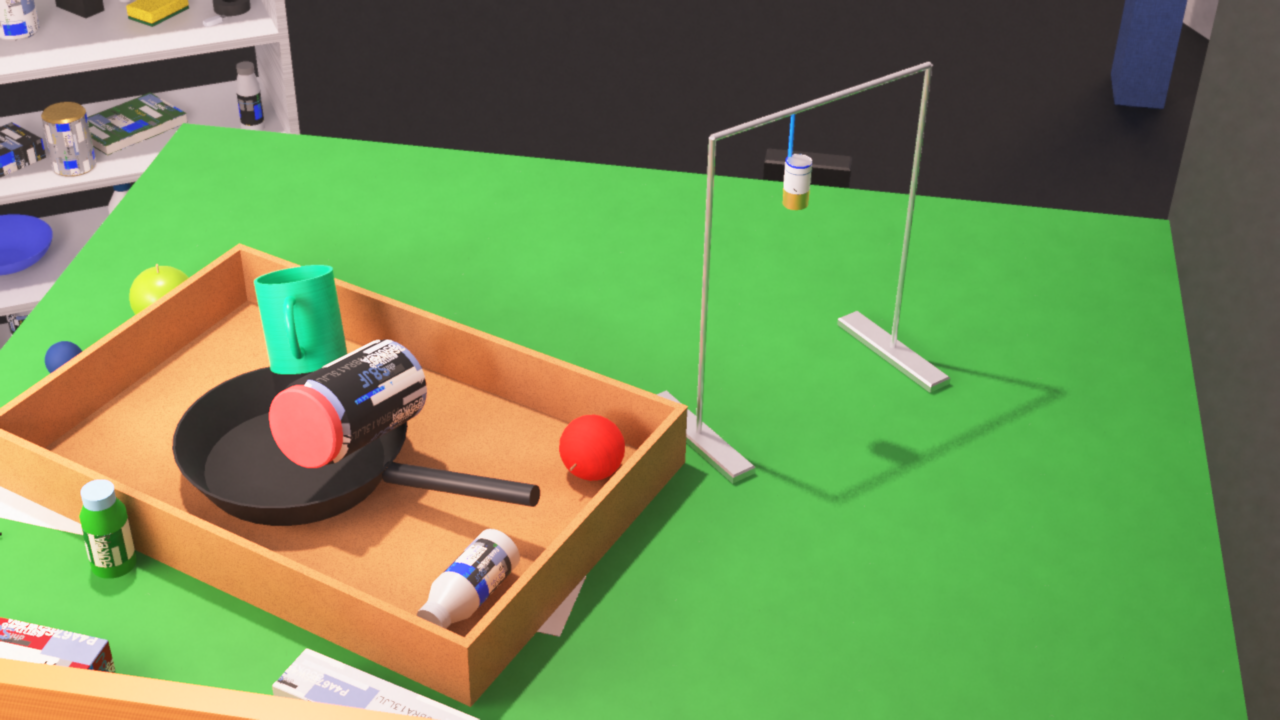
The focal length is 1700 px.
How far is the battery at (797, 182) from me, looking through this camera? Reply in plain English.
It's roughly 5.5 ft from the lens.

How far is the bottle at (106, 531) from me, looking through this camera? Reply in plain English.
It's roughly 5.3 ft from the lens.

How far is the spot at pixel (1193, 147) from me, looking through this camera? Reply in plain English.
It's roughly 6.9 ft from the lens.

